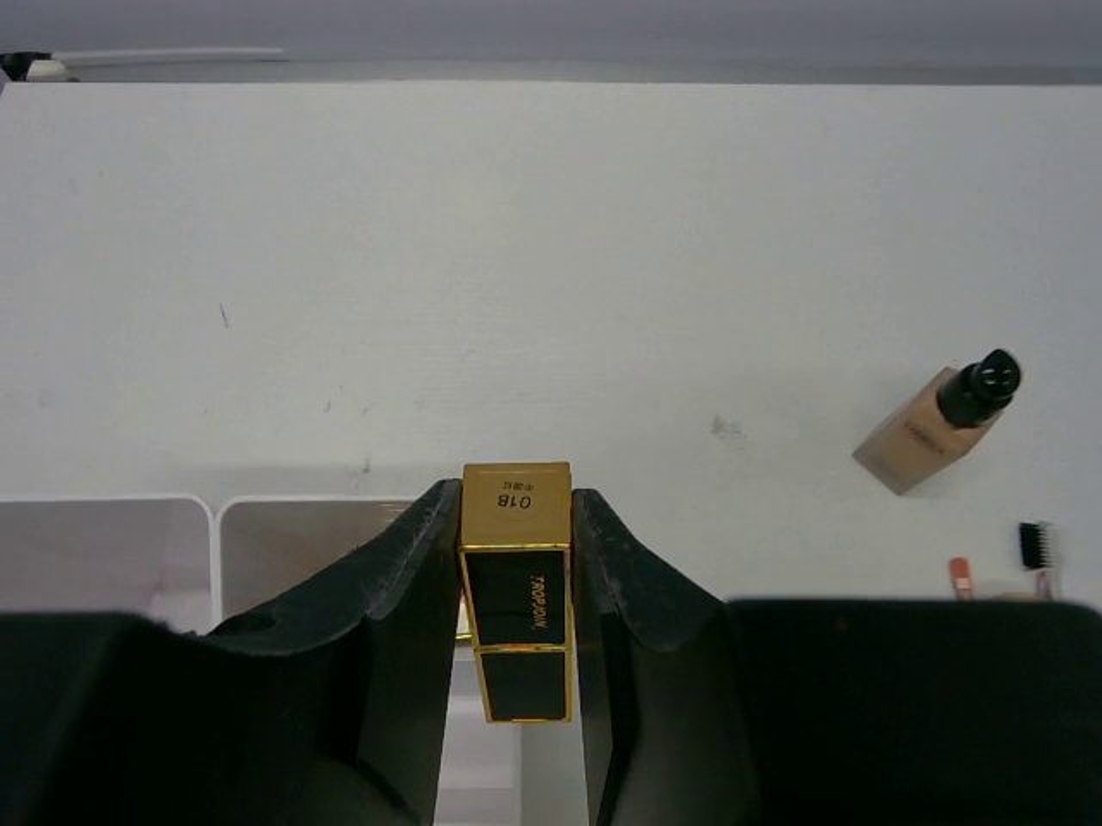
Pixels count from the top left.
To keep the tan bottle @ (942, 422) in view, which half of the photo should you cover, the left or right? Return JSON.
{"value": "left"}
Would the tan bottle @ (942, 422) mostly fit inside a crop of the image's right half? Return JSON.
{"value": "yes"}
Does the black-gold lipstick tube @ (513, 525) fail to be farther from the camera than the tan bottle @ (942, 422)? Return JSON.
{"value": "yes"}
